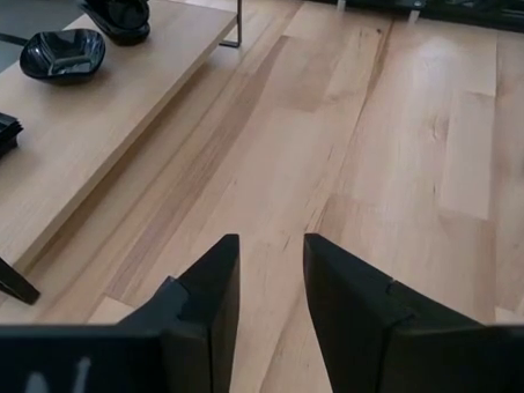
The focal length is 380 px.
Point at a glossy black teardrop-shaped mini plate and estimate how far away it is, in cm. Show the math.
Location: (60, 59)
Opposite edges: (21, 56), (103, 56)
Size in the image = 103 - 21 = 82 px
True size ≈ 8.5 cm
Distance from the camera = focal length * true size / size in the image = 380 * 8.5 / 82 = 39.4 cm
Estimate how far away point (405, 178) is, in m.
0.357
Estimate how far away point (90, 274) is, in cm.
30.2
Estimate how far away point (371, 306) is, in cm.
6.3
